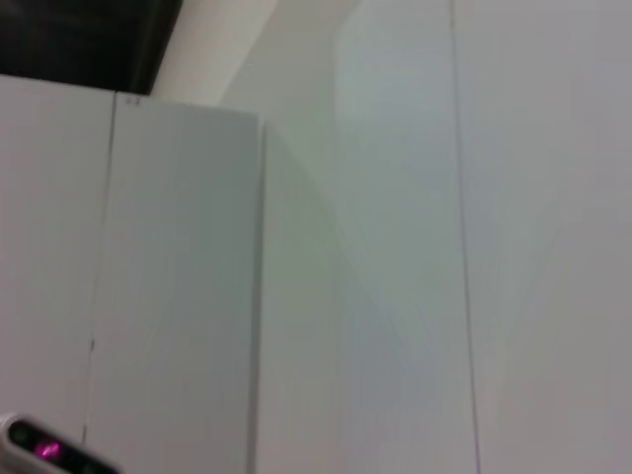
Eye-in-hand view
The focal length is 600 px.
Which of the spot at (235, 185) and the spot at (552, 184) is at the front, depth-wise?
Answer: The spot at (552, 184) is closer.
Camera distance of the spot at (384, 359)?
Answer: 0.92m, roughly.
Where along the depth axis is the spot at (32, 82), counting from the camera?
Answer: It's 1.51m away.
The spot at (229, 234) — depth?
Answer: 1.54m from the camera.
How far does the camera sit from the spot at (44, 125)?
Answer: 1.48m or so.
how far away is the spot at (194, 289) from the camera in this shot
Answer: Roughly 1.48m.
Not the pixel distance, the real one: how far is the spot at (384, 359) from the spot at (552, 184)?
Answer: Somewhere around 0.40m.
